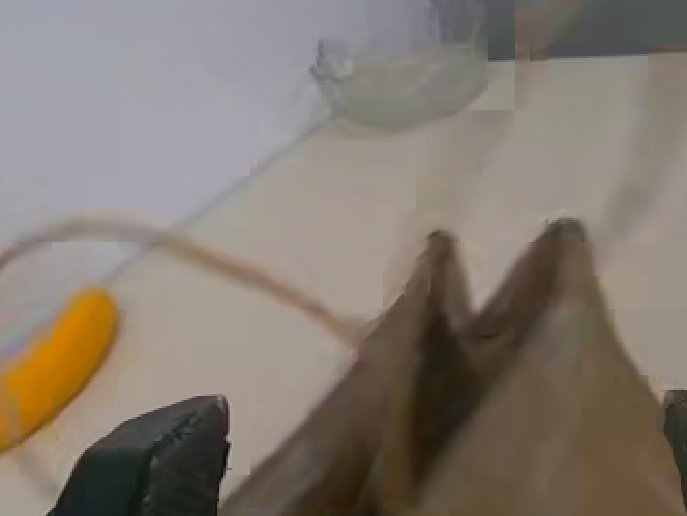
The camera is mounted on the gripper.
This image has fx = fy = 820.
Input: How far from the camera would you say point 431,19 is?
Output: 865 millimeters
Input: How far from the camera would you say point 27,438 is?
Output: 490 millimeters
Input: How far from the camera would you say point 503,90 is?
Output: 727 millimeters
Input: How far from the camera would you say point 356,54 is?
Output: 813 millimeters
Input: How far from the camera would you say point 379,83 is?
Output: 714 millimeters
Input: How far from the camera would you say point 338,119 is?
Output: 794 millimeters
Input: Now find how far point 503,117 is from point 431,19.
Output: 232 millimeters
